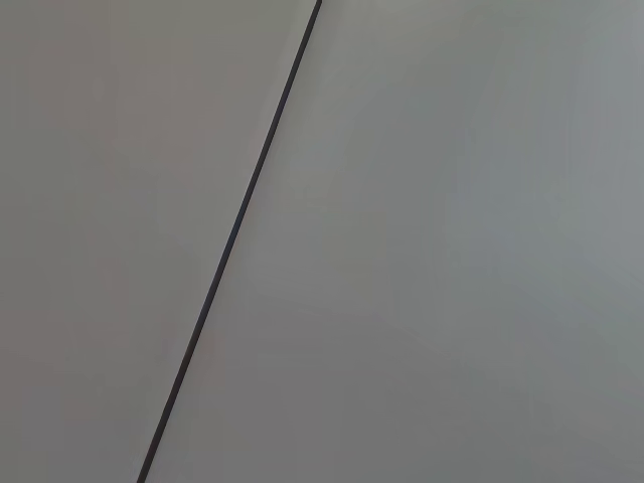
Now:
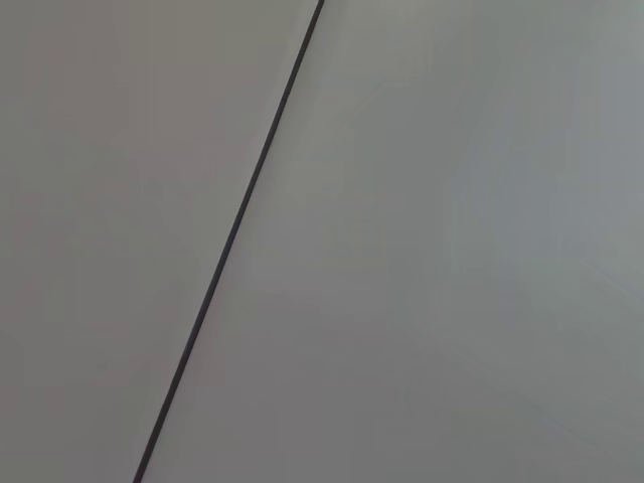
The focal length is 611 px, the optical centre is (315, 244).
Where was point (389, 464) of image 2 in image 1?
[393, 461]
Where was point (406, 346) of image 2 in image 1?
[408, 343]
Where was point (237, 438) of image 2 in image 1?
[241, 436]
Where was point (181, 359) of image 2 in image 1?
[184, 358]
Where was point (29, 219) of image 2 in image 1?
[31, 219]
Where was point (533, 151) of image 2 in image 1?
[534, 147]
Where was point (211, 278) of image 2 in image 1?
[213, 276]
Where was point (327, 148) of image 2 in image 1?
[328, 145]
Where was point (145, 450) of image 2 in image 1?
[149, 449]
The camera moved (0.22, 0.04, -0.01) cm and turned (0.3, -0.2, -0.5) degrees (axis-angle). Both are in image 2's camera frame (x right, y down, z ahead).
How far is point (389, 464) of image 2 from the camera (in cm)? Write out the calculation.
Match in image 1: (393, 461)
Lens distortion: small
Without the rotation = (393, 461) rotated by (-0.3, 0.2, 0.5) degrees = (393, 465)
Shift in x = 393 − 389 = 4 px, too small to triangulate
Estimated depth ≈ 34.1 cm
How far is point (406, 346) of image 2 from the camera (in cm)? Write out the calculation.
Match in image 1: (408, 343)
Lens distortion: small
Without the rotation = (408, 343) rotated by (-0.3, 0.2, 0.5) degrees = (409, 347)
Shift in x = 409 − 406 = 3 px, too small to triangulate
Estimated depth ≈ 36.8 cm
